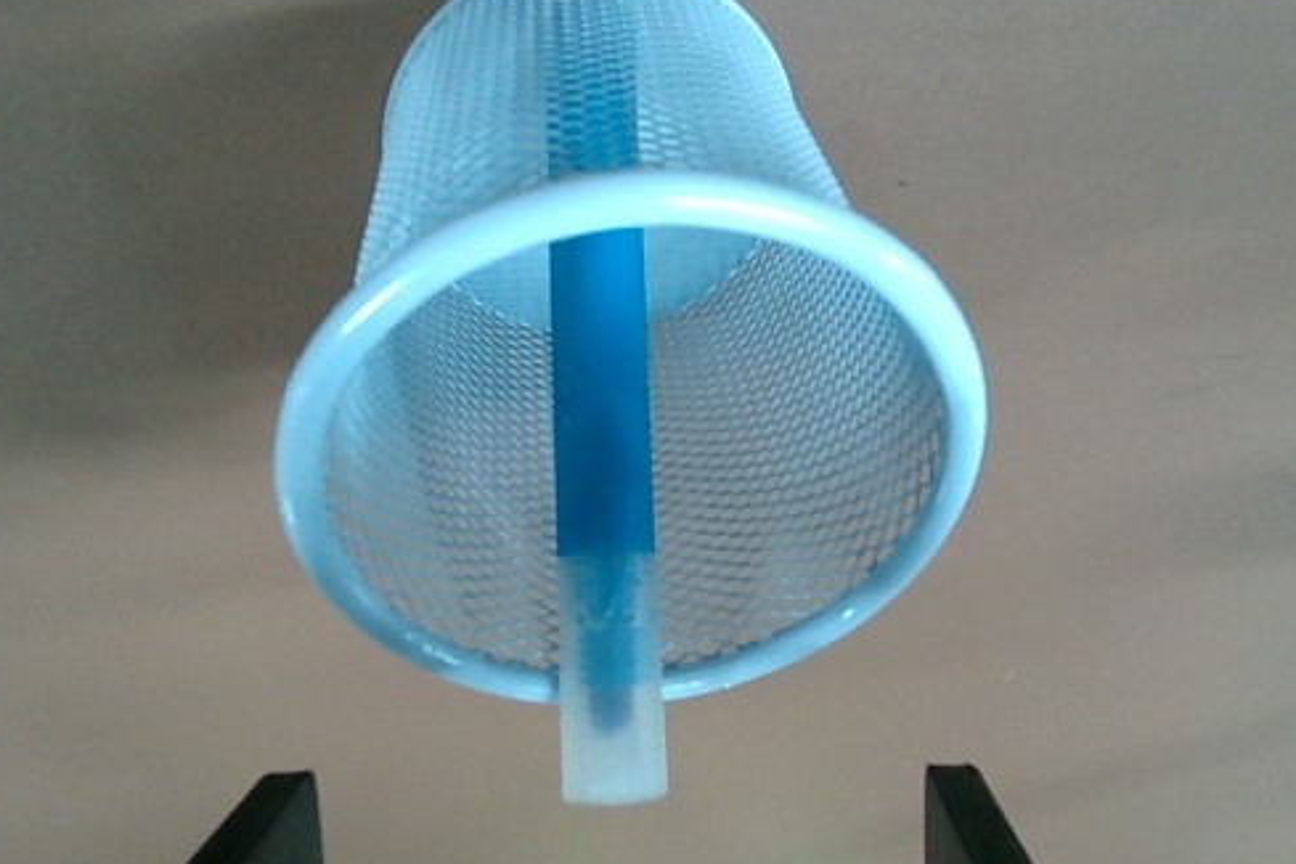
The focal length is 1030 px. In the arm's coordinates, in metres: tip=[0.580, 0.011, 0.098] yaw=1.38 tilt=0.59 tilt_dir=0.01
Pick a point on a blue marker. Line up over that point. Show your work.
Blue marker: pixel (602, 380)
Going straight down, the gripper lands at: (581, 387)
Gap right in the picture ≈ 0.002 m
Gap up in the picture ≈ 0.064 m
Picture right, in the arm's axes = (cos(yaw), sin(yaw)) = (cos(1.38), sin(1.38)) = (0.190, 0.982)
Picture up, in the arm's axes = (-sin(yaw), cos(yaw)) = (-0.982, 0.190)
Move = gap right × picture right + gap up × picture up = 0.002 × (0.190, 0.982) + 0.064 × (-0.982, 0.190) = (-0.062, 0.014) m
New position = tip + move = (0.580, 0.011) + (-0.062, 0.014) = (0.518, 0.025) m
Distance to move = √((-0.062)² + 0.014²) = 0.064 m
Already lined up (within 0.02 m)? 0.064 ≥ 0.02, so no
